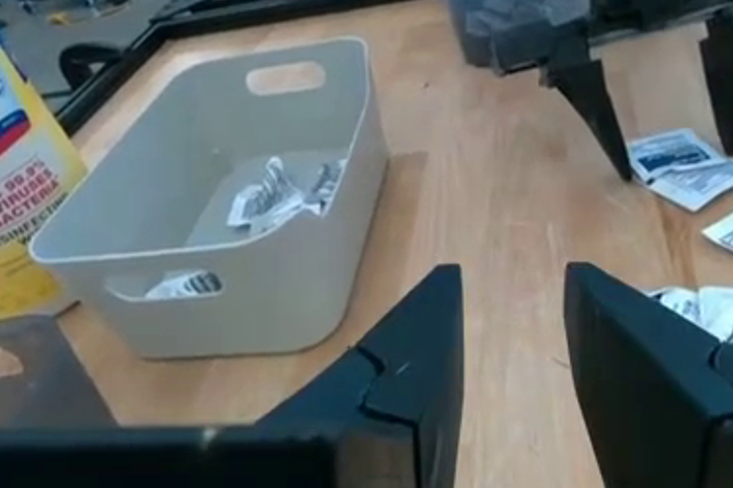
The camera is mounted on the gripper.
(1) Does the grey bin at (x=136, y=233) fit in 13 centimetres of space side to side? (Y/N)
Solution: N
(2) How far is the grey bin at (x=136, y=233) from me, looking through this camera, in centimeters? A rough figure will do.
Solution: 36 centimetres
